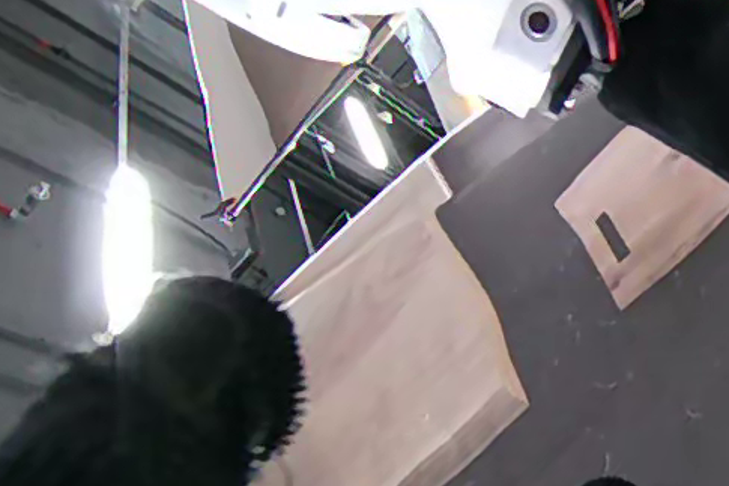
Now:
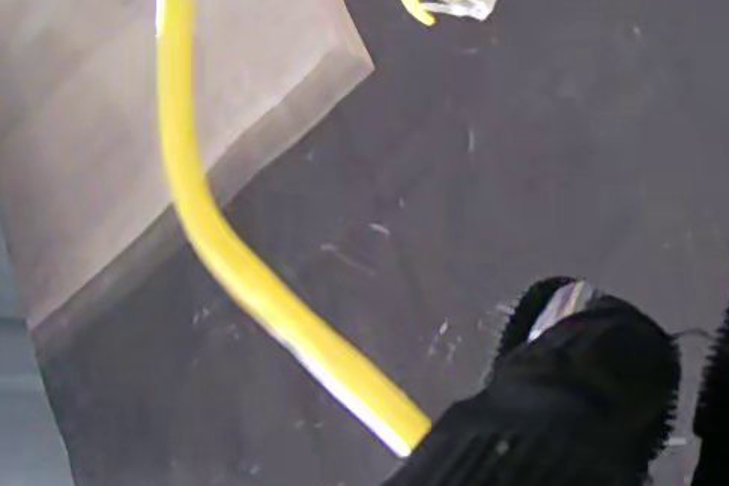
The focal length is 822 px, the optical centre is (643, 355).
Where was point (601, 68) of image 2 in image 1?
[723, 393]
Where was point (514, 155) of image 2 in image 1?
[647, 474]
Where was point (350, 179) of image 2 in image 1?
out of view
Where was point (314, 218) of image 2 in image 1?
out of view
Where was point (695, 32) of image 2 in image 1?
out of view
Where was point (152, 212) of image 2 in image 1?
out of view
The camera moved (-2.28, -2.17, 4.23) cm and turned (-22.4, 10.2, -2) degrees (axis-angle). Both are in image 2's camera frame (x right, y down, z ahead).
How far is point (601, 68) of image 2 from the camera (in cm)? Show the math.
In image 1: (723, 393)
Lens distortion: small
With the camera's turn undone = (723, 393) rotated by (22.4, -10.2, 2) degrees = (579, 60)
Parallax in x = 579 - 601 = -22 px
Pixels from centre = 579 - 643 = -64 px
Depth = (focal length · move right - pixels from centre · move ahead) / parallax = (822 · (-2.28) - (-64) · 4.23) / (-22) = (-1874.16 - (-270.72)) / (-22) = -1603.44 / (-22) = 72.9 cm
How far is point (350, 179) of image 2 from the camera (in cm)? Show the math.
In image 1: out of view, so can't triangulate
Depth by eye ≈ 83.5 cm
